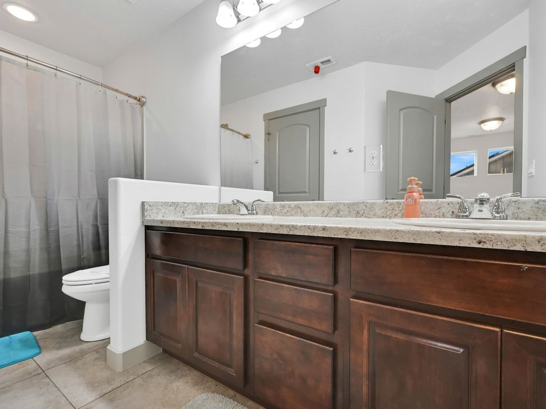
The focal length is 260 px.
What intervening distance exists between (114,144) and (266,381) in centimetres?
223

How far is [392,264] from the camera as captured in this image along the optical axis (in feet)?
2.38

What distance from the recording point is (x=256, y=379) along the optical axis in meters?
1.03

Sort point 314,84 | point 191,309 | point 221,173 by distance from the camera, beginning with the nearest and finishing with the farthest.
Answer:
1. point 191,309
2. point 314,84
3. point 221,173

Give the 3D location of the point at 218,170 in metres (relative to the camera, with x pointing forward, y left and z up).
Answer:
(1.98, 0.41, 0.26)

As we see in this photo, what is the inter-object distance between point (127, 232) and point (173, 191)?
371 millimetres

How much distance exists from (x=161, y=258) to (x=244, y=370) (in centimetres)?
75

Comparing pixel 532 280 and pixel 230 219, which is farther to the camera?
pixel 230 219

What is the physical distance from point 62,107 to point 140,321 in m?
1.73

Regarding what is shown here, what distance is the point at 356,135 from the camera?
4.51 ft

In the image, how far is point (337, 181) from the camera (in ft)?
4.70

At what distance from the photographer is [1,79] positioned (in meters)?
1.79

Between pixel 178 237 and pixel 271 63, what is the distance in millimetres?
1245

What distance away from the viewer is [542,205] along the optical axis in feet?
2.98

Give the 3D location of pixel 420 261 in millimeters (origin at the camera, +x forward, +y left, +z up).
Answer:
(682, -399, -153)

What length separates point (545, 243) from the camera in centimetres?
53

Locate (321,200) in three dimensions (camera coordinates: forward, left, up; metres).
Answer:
(1.47, -0.28, 0.02)

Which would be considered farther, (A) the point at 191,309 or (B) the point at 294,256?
(A) the point at 191,309

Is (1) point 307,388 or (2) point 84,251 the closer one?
(1) point 307,388

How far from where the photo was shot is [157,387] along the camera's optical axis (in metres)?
1.33

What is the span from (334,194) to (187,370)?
1285 millimetres

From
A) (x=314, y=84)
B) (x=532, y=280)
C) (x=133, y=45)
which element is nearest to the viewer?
(x=532, y=280)

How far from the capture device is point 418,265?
2.25 ft
